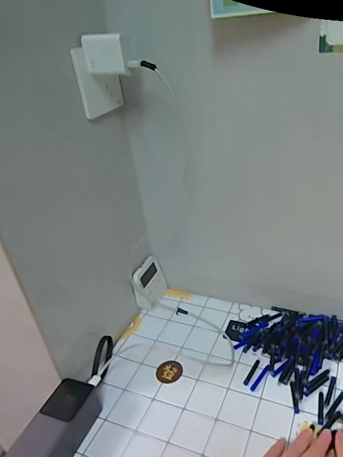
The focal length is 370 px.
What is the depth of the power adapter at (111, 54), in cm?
46.6
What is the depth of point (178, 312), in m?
0.586
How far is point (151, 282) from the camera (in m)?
0.678
